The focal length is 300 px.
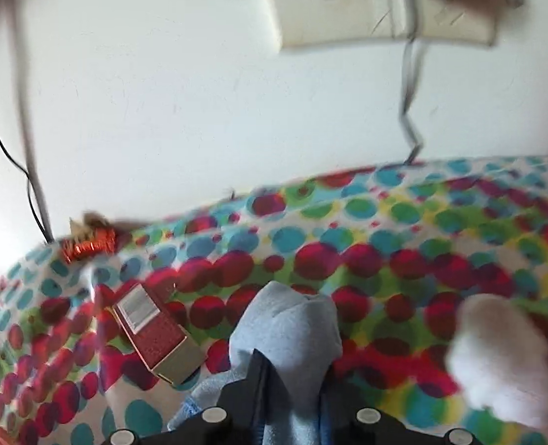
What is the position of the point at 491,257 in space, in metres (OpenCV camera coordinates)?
(0.146, 0.017, 0.166)

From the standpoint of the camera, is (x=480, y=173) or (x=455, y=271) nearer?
(x=455, y=271)

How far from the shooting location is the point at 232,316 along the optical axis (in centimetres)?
18.2

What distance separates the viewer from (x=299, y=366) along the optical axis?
0.095m

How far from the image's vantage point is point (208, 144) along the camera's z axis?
0.801 feet

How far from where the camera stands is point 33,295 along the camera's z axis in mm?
224

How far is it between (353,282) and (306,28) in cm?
17.7

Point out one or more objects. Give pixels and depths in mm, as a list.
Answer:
- dotted bedspread (395, 241): 196 mm
- red box (158, 335): 150 mm
- light blue sock (283, 344): 102 mm

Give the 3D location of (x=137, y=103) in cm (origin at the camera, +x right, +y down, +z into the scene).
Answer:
(-10.8, -9.8, 21.3)

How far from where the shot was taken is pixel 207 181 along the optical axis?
26.7 cm

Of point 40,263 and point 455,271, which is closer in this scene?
point 455,271

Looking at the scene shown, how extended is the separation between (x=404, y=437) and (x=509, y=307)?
9.5 centimetres

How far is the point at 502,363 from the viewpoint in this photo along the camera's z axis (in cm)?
9.2

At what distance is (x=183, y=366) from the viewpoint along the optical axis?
0.151 meters

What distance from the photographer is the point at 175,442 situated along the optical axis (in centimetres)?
5.8

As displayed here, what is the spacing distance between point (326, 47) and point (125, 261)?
9.47 inches

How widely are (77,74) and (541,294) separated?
36.9 centimetres

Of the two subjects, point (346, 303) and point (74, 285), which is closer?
point (346, 303)
